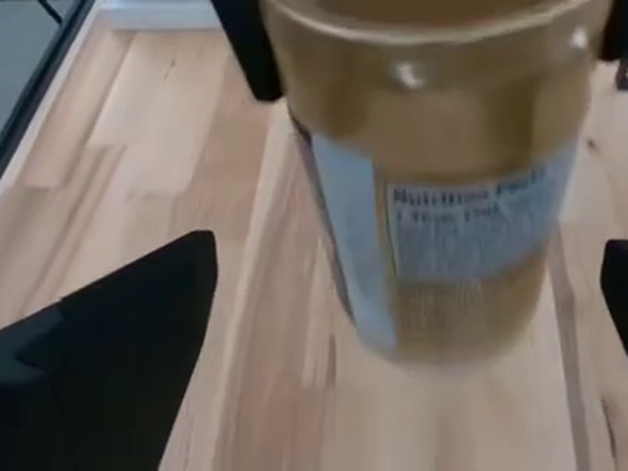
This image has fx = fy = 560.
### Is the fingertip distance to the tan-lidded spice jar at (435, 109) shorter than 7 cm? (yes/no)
yes

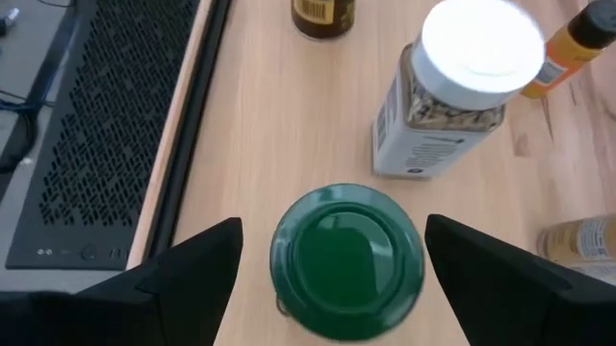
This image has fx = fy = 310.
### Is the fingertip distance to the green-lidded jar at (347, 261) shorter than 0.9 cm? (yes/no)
no

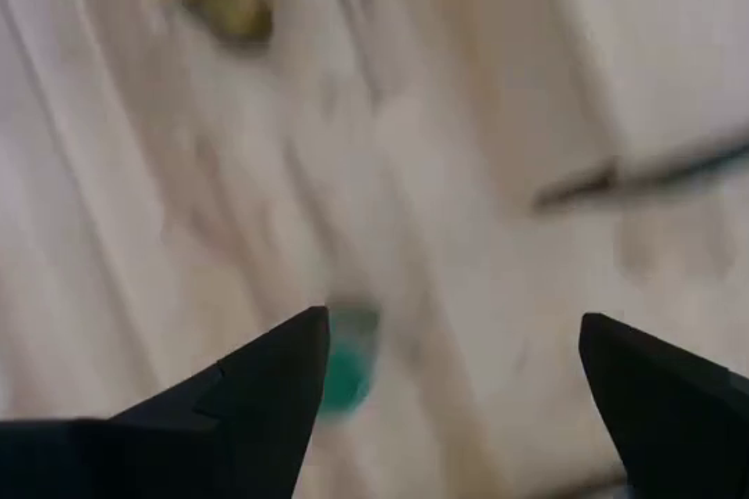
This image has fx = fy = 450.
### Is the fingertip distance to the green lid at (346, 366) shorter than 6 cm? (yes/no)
no

